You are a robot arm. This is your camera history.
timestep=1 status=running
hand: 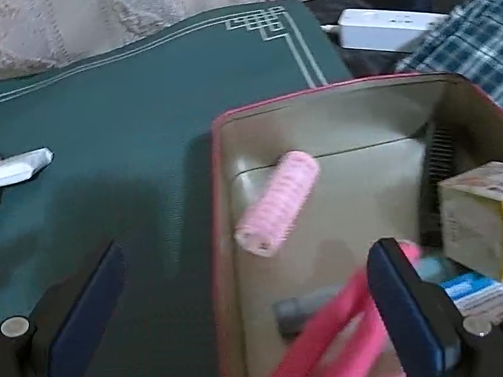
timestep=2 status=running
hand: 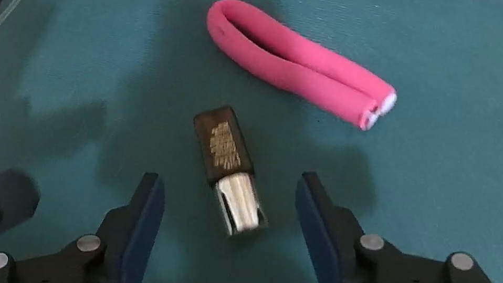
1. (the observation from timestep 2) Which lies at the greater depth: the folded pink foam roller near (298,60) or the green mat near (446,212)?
the folded pink foam roller
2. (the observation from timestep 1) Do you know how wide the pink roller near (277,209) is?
1.1 inches
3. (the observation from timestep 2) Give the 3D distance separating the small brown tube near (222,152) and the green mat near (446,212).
4.2 inches
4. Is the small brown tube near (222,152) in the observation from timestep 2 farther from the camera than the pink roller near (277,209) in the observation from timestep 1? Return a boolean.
false
